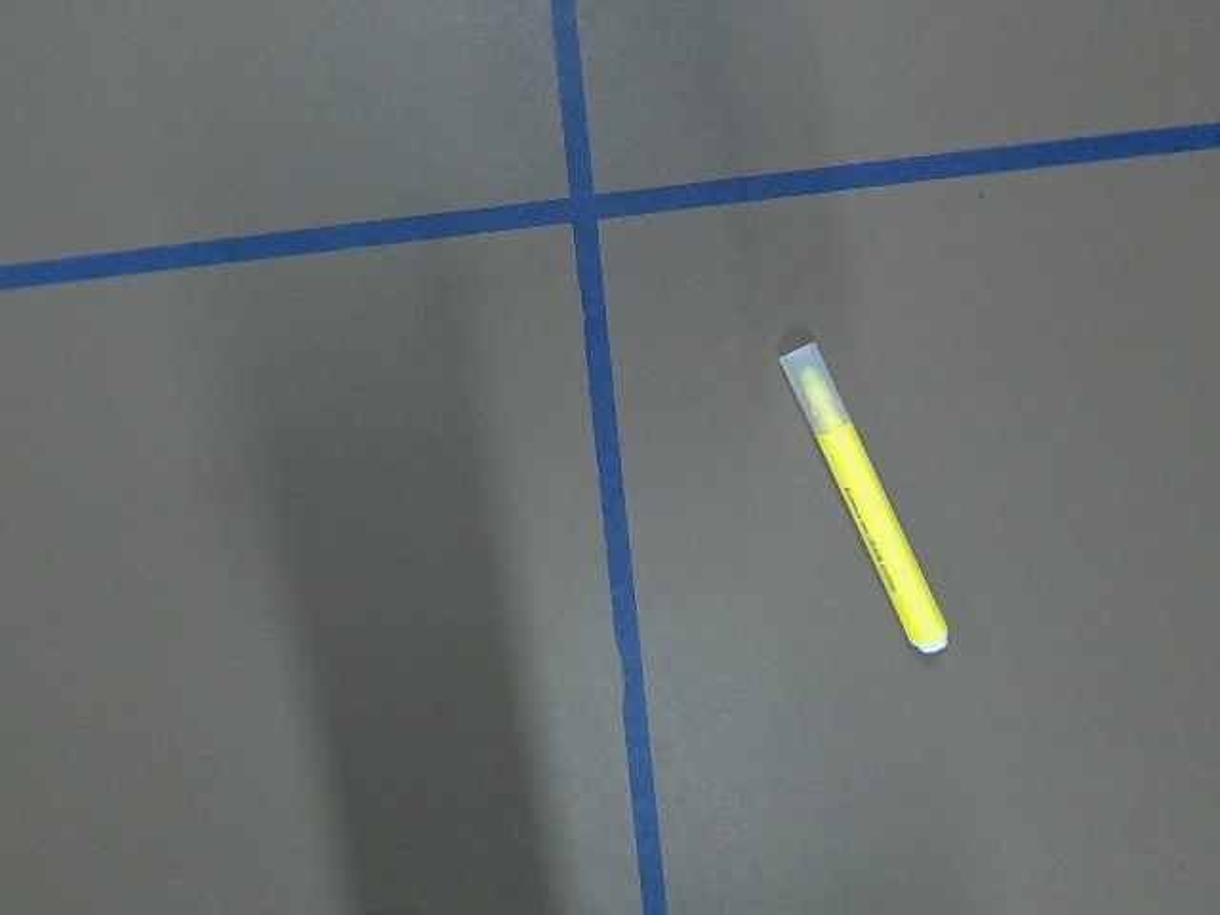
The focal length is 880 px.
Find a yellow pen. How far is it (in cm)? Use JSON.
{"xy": [862, 496], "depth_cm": 35.2}
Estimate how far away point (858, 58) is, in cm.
35.1
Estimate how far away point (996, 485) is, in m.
0.361
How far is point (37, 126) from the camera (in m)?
0.364
